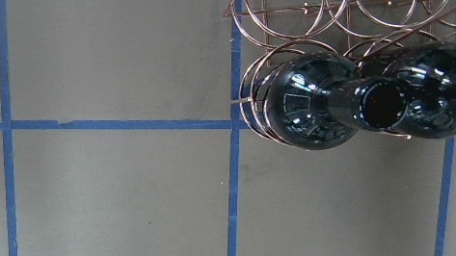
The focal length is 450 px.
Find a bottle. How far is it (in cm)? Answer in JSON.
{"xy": [317, 101], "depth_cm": 30.3}
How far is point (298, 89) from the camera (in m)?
0.309
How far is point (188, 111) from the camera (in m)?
0.475
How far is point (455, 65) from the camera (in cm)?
30.0
